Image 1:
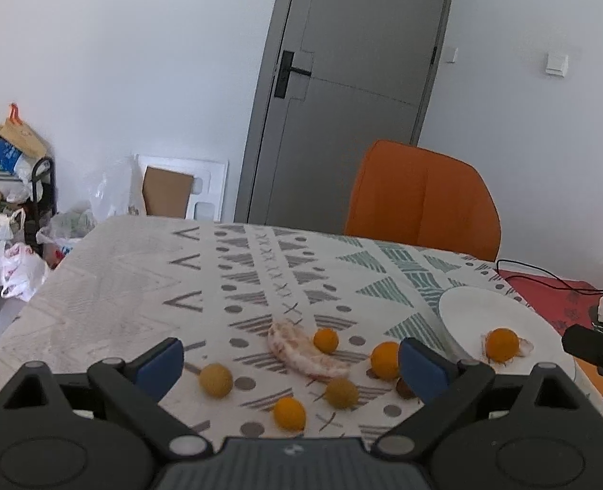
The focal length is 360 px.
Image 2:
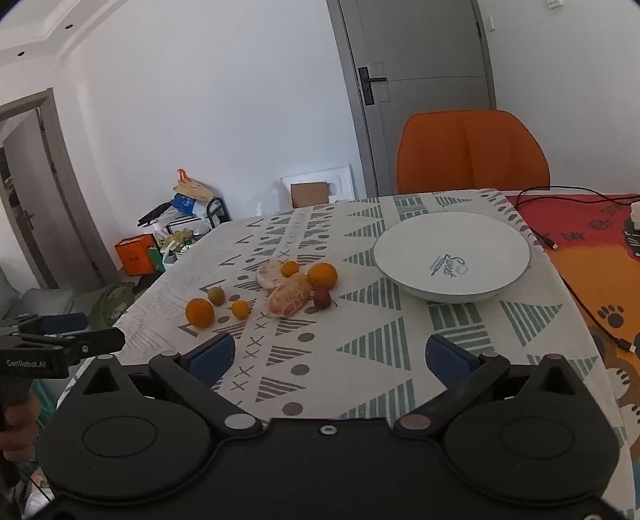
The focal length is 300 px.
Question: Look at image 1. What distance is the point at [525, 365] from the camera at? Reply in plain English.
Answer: About 36.0 centimetres from the camera.

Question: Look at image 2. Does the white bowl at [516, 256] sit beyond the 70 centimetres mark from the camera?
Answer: nope

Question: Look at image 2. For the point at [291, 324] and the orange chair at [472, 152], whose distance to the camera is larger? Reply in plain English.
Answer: Probably the orange chair at [472, 152].

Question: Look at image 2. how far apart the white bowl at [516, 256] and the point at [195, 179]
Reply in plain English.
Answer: Just about 210.1 centimetres.

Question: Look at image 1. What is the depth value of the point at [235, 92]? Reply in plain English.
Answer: Somewhere near 152.3 centimetres.

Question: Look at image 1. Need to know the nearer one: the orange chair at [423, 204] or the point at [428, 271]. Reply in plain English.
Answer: The point at [428, 271], by the look of it.

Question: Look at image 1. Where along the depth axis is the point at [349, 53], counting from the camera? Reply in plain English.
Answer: It's roughly 152.2 centimetres from the lens.

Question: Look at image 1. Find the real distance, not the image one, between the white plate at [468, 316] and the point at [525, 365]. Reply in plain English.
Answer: Close to 10.2 centimetres.

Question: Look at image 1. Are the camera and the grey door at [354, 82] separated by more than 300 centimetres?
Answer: nope

